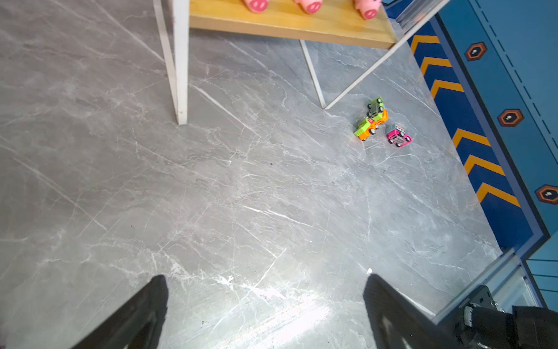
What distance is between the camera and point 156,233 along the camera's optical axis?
9.67 inches

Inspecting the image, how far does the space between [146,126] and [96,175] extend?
0.08m

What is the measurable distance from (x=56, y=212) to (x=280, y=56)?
0.42 metres

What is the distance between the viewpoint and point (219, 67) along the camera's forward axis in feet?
1.13

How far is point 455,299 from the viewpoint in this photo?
1.490 feet

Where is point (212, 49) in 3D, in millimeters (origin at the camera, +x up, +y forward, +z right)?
(205, 347, -118)

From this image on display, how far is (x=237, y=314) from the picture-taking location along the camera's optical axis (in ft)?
0.86

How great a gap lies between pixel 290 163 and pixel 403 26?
727mm

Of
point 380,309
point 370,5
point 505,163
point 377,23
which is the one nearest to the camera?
point 380,309

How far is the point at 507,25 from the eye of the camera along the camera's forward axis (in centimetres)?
55.0

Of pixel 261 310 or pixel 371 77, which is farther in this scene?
pixel 371 77

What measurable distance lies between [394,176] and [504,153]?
384mm

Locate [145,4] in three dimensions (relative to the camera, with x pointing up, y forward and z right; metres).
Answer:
(0.258, 0.313, -0.218)

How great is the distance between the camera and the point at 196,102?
310 mm

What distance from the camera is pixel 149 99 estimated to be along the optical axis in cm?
28.0

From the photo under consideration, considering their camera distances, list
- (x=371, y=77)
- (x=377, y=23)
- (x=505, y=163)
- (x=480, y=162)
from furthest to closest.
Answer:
(x=480, y=162), (x=505, y=163), (x=371, y=77), (x=377, y=23)

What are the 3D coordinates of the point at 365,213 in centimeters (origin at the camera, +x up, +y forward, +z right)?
(-7.0, 40.5, 16.6)

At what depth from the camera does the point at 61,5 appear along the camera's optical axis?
10.21 inches

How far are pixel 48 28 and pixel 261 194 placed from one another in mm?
353

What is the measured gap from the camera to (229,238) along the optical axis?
0.28 meters

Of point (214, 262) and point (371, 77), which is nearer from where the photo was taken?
point (214, 262)

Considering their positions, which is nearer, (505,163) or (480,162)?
(505,163)

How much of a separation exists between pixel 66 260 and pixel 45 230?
0.04 m
